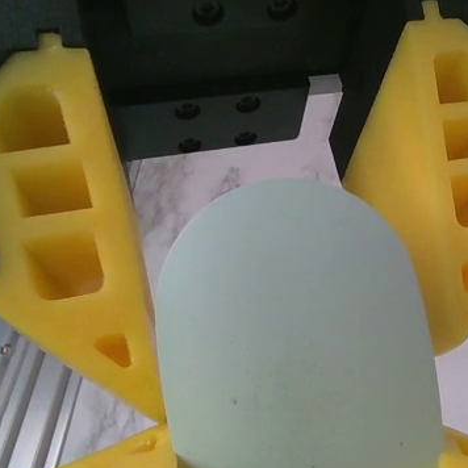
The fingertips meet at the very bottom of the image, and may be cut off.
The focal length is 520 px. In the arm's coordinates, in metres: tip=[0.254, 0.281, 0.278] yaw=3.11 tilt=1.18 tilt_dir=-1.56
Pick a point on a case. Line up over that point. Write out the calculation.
Case: pixel (291, 368)
Where the gripper would land: (311, 446)
Gap right in the picture ≈ 0.000 m
Gap up in the picture ≈ 0.001 m
Picture right, in the arm's axes = (cos(yaw), sin(yaw)) = (cos(3.11), sin(3.11)) = (-1.000, 0.032)
Picture up, in the arm's axes = (-sin(yaw), cos(yaw)) = (-0.032, -1.000)
Move = gap right × picture right + gap up × picture up = 0.000 × (-1.000, 0.032) + 0.001 × (-0.032, -1.000) = (0.000, -0.001) m
Target = tip + move = (0.254, 0.281) + (0.000, -0.001) = (0.254, 0.280) m
Length of the move = √(0.000² + (-0.001)²) = 0.001 m
Lined up already (within 0.02 m)? 0.001 < 0.02, so yes
